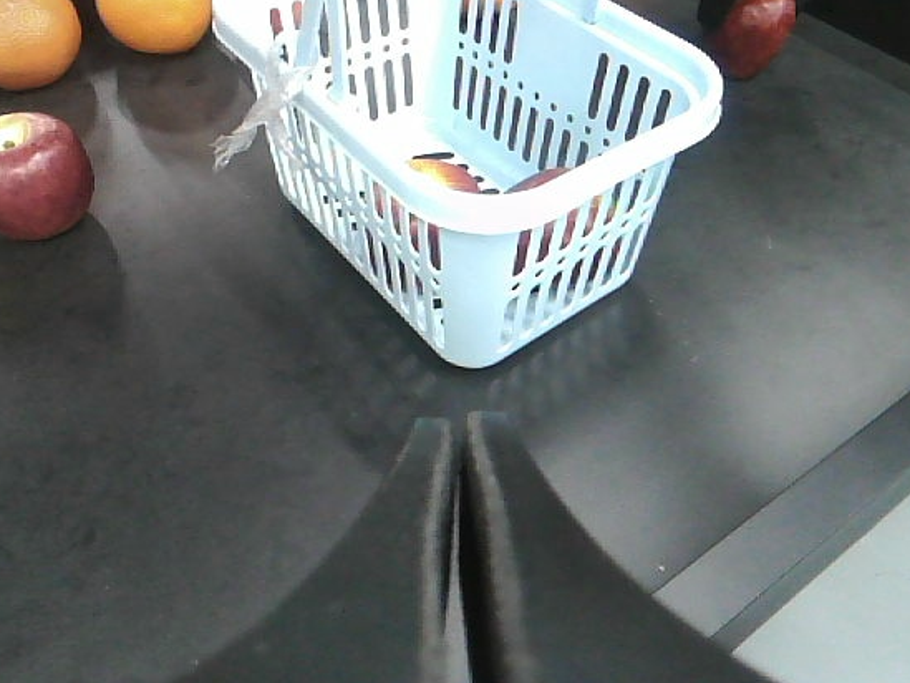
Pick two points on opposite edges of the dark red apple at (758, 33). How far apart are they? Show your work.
Real size ≈ 5.6 cm
Edge pixels: (731, 6), (778, 53)
Size in pixels = √((778 − 731)² + (53 − 6)²) = 66 px
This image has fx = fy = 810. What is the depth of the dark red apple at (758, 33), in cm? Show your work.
Depth = focal length × real size ÷ size in pixels = 810 × 5.6 ÷ 66 = 68.7 cm
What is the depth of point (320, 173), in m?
0.48
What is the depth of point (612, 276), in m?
0.50
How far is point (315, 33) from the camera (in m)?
0.39
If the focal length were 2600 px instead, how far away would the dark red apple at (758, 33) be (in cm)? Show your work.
Depth = focal length × real size ÷ size in pixels = 2600 × 5.6 ÷ 66 = 220.6 cm
